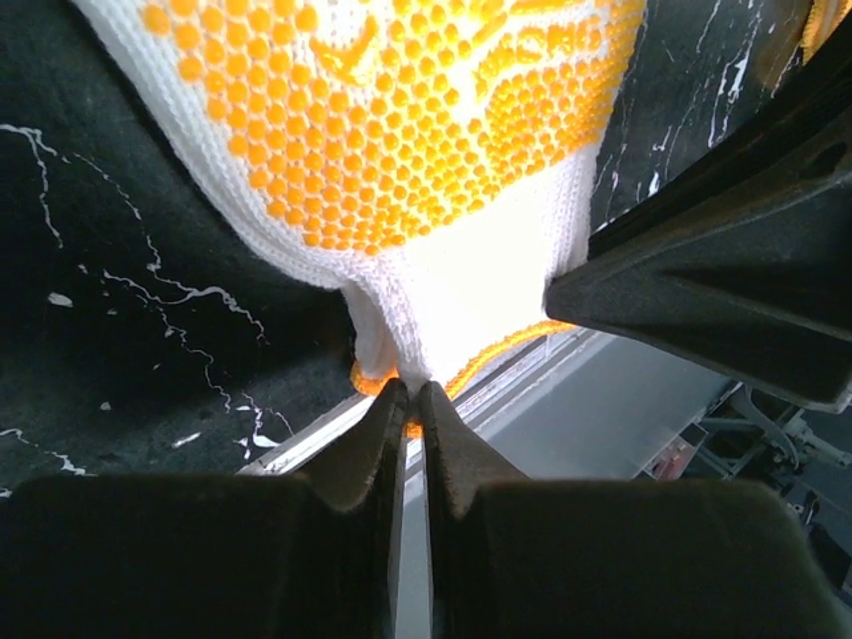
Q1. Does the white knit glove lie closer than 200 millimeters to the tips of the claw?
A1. yes

